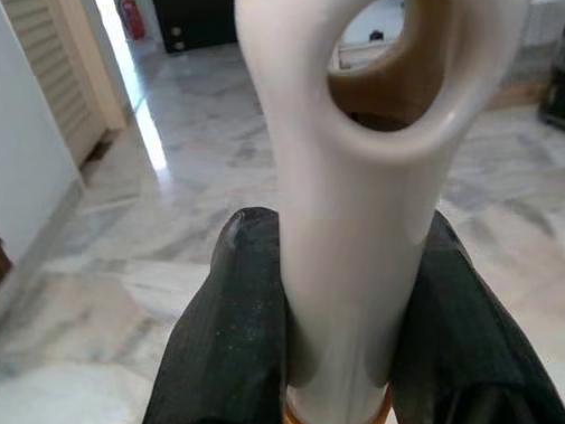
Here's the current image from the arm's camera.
Question: Am I right that the spot at (294, 292) is closer to the camera than the spot at (115, 397), or not? Reply YES or NO.
Answer: YES

Question: Range to the spot at (412, 256), in cm? Reply in plain English.
Answer: That's 6.2 cm.

Question: distance the spot at (412, 256) and the spot at (294, 292)
I need it in cm. Reply in plain English.
Answer: It's about 1.7 cm.

Question: i need the depth for the spot at (298, 289)
I need it in cm. Reply in plain English.
Answer: Depth: 6.5 cm.

Question: At what distance from the camera does the spot at (272, 300) appear, in cm? Reply in plain English.
Answer: Close to 6.5 cm.

